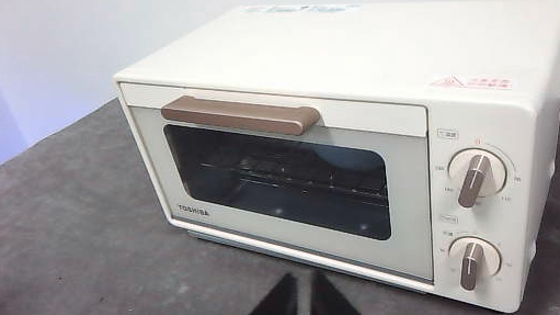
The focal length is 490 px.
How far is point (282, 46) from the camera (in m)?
0.45
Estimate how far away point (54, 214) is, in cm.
65.0
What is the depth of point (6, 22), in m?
1.15
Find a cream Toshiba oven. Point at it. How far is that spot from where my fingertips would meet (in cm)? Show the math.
Where the fingertips would meet: at (305, 287), depth: about 12.3 cm
Cream Toshiba oven: at (372, 142), depth: about 35.4 cm
Forward = object depth - fingertip depth = 35.4 - 12.3 = 23.1 cm
Right of the fingertips: about 5.0 cm
Down from the fingertips: about -4.9 cm
Straight-line distance = sqrt(forward^2 + right^2 + down^2) = sqrt(23.1^2 + 5.0^2 + (-4.9)^2) = 24.1 cm
